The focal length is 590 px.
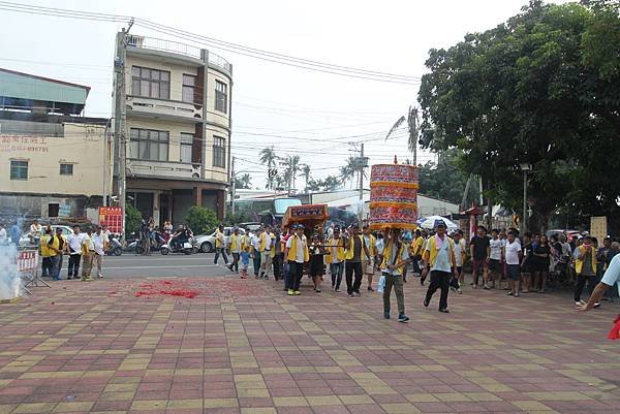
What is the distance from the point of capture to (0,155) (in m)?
32.1

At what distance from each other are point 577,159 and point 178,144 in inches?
1029

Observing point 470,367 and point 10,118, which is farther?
point 10,118

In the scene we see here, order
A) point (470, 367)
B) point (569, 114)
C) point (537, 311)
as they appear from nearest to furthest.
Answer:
point (470, 367) < point (537, 311) < point (569, 114)

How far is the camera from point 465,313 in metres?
11.0

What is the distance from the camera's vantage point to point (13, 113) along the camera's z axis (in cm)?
3281

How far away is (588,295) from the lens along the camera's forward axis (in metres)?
14.4

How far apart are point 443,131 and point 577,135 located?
580 centimetres

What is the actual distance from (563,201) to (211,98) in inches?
958

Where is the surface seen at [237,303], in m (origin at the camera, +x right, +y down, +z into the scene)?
(-1.45, 1.91, 11.66)

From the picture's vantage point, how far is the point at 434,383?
5.99 meters

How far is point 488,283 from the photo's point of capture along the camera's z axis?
1636cm

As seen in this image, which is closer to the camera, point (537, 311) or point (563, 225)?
point (537, 311)

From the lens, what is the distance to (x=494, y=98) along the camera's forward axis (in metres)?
15.5

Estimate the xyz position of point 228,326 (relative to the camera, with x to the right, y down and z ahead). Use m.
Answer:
(-1.24, 1.83, 8.95)

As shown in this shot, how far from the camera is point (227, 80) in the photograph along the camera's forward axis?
3922 centimetres

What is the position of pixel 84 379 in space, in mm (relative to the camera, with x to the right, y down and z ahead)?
(-2285, 1746, 5926)

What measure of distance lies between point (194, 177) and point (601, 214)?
25.0m

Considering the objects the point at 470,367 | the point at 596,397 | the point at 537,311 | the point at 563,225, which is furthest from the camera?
the point at 563,225

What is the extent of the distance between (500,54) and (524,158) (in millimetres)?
3866

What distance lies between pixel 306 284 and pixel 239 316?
5991mm

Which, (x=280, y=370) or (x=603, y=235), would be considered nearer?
(x=280, y=370)

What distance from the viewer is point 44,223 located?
27797mm
